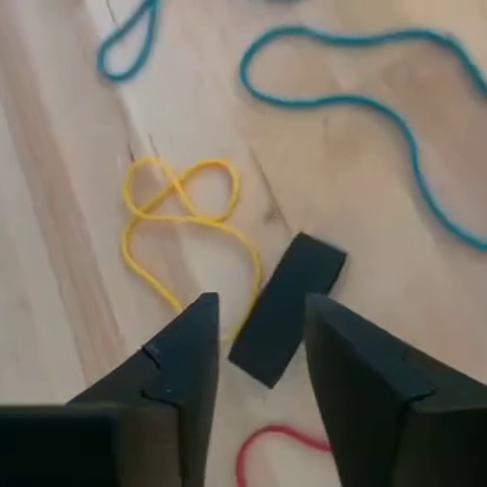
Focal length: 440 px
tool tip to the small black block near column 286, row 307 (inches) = 1.9
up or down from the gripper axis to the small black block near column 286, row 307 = down
